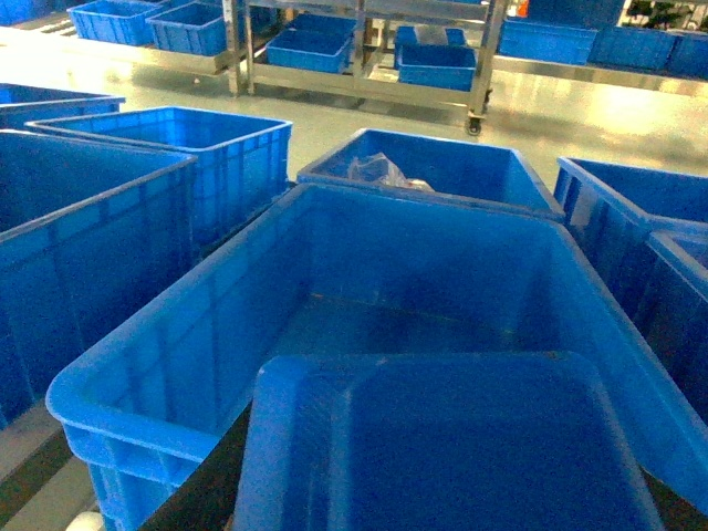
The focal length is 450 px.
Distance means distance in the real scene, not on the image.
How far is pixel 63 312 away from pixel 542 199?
58.4cm

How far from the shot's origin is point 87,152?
643 millimetres

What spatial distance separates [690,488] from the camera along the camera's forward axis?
8.46 inches

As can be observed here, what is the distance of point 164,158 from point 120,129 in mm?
356

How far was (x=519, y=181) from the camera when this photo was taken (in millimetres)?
801

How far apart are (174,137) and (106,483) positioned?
98.8cm

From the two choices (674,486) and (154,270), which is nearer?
(674,486)

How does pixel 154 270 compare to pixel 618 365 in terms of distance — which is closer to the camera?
pixel 618 365

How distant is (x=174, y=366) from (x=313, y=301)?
31.9 centimetres

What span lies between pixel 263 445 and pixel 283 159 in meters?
0.999

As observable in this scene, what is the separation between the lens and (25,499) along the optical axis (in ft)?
1.117

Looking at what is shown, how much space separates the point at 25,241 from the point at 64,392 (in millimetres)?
224

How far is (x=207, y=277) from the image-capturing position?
321mm

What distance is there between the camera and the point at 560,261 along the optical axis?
18.18 inches

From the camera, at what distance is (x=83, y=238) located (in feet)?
1.408

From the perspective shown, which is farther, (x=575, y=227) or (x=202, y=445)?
(x=575, y=227)

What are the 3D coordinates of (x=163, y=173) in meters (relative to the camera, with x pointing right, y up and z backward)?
(-0.245, 0.128, -0.547)

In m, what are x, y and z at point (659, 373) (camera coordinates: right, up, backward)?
(0.181, -0.059, -0.270)

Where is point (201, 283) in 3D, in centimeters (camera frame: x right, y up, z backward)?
(-11.4, -0.5, -31.5)

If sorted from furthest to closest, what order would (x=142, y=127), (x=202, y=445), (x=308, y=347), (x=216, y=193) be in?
(x=142, y=127) → (x=216, y=193) → (x=308, y=347) → (x=202, y=445)

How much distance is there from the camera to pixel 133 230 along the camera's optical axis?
509mm

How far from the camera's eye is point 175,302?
28.5 centimetres

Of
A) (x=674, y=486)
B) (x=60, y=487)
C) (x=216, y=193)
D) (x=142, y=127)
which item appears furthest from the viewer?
(x=142, y=127)
